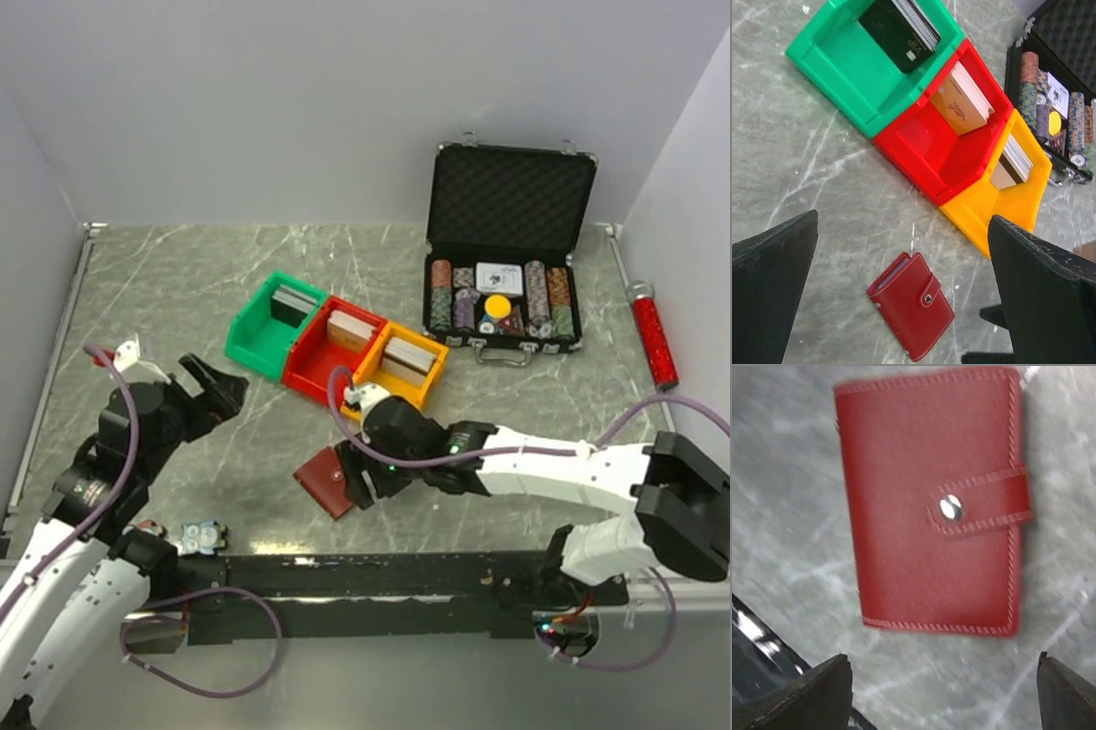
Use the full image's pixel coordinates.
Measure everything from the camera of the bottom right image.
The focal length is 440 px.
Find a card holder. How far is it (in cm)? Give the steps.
Location: (920, 493)
Edge pixels: (926, 374), (953, 631)
Size in the image = √((953 − 926)² + (631 − 374)²) = 258 px
Actual size ≈ 10.2 cm
Distance = focal length × actual size / size in the image = 440 × 10.2 / 258 = 17.4 cm
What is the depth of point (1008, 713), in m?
0.21
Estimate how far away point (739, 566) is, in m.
0.24
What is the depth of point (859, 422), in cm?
17.8
